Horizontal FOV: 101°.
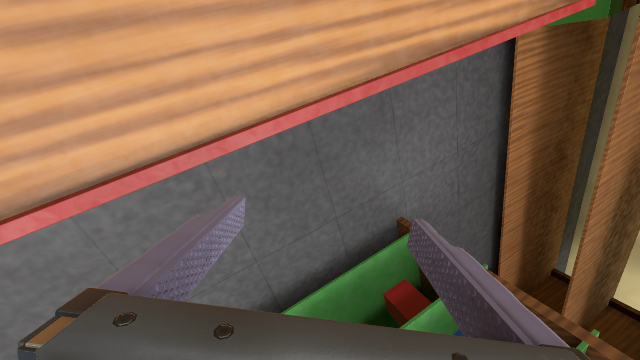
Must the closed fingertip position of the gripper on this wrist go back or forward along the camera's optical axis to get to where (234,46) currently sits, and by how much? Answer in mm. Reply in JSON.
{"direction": "forward", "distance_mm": 288}

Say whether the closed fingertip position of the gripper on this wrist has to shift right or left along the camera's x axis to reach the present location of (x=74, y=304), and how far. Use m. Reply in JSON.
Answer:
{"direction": "left", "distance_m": 0.078}

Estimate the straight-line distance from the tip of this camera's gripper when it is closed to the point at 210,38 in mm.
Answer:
440

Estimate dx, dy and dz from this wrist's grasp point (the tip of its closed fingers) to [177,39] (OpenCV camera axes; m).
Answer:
(-0.249, -0.273, 0.246)

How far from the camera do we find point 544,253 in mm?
3390

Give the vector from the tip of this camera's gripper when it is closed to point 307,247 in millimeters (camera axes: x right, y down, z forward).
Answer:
(-92, 431, 1613)

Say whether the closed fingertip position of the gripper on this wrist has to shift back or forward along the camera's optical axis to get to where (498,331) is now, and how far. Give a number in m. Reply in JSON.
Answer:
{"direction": "back", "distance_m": 0.105}

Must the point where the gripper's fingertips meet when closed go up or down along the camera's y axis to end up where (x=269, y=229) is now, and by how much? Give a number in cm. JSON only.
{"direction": "down", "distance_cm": 27.4}

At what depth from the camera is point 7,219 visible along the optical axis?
419 millimetres

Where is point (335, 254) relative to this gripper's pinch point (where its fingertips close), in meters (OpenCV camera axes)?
(0.109, 0.519, 1.752)

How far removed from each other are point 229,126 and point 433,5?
1.903 feet

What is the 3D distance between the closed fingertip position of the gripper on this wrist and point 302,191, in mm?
1456

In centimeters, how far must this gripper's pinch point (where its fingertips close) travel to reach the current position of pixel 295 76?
44.0

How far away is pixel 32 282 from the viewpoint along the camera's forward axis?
1.182 m

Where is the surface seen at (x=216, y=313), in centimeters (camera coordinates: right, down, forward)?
(-2.7, 3.5, 7.0)

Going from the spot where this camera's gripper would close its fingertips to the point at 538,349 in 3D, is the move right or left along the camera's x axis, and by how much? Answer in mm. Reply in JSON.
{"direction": "right", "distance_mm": 53}

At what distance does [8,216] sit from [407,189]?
2.037 m

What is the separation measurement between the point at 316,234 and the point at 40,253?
53.96 inches

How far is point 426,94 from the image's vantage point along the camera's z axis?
185.4 cm

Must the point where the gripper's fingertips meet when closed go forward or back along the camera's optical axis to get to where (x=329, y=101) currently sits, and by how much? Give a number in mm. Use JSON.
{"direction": "forward", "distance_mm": 376}
